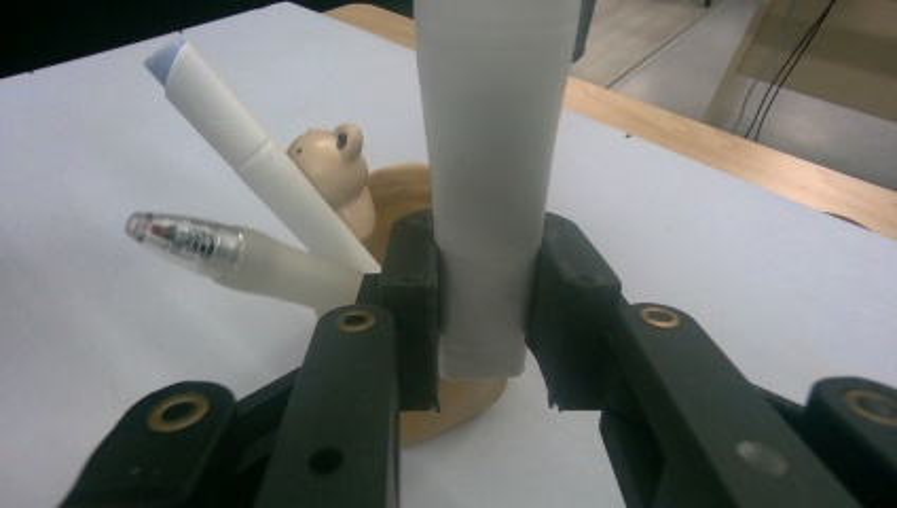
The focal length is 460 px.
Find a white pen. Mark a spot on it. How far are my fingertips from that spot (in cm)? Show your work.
Where the fingertips would meet: pixel (484, 280), depth ≈ 11.2 cm
White pen: pixel (229, 252), depth ≈ 7.8 cm
Forward = object depth - fingertip depth = 7.8 - 11.2 = -3.4 cm
Right of the fingertips ≈ -4.6 cm
Down from the fingertips ≈ -0.7 cm
Total distance = sqrt(forward^2 + right^2 + down^2) = sqrt((-3.4)^2 + (-4.6)^2 + (-0.7)^2) = 5.8 cm
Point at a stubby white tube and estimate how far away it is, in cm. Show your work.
Position in the image: (199, 96)
Opposite edges: (243, 181), (280, 149)
Apparent span = sqrt((280 - 243)^2 + (181 - 149)^2) = 49 px
True span ≈ 1.2 cm
Distance = focal length * true span / apparent span = 460 * 1.2 / 49 = 11.3 cm
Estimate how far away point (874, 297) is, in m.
0.240
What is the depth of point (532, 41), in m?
0.065
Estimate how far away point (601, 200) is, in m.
0.287
